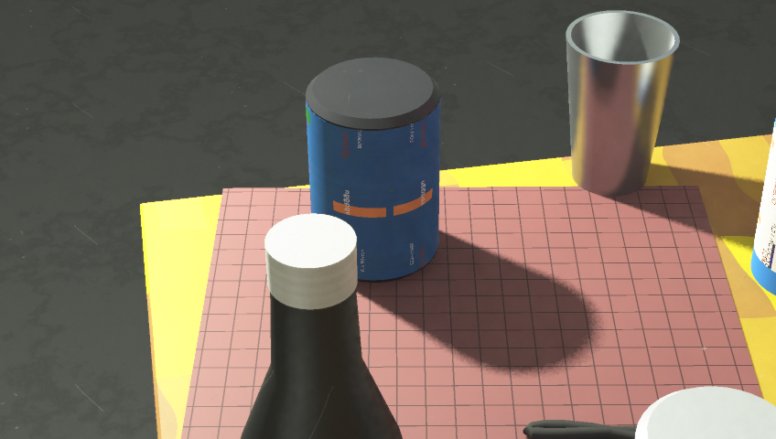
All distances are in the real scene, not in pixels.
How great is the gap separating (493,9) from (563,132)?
0.432 metres

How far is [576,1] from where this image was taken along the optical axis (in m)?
2.685

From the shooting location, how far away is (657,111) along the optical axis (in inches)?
34.08

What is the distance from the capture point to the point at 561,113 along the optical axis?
2363 millimetres

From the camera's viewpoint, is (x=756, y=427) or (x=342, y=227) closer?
(x=342, y=227)

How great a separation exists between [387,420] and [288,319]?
0.064 m

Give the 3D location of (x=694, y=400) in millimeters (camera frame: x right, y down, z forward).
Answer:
(120, 71, 569)

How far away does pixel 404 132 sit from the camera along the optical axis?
0.770 m

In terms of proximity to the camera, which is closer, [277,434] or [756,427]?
[277,434]

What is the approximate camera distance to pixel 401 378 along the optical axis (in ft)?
2.503

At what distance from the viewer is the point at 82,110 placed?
7.826 feet

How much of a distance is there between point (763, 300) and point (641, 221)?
0.095 meters

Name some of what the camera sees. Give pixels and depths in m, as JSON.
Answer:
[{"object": "cup", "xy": [617, 96], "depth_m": 0.847}]

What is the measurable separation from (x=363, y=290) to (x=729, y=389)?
0.957ft

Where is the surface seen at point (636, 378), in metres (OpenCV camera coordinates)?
(0.130, 0.083, 0.761)

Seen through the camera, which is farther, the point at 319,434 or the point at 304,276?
the point at 319,434

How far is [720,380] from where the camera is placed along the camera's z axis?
76.0 centimetres

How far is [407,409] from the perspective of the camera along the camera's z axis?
74.4cm
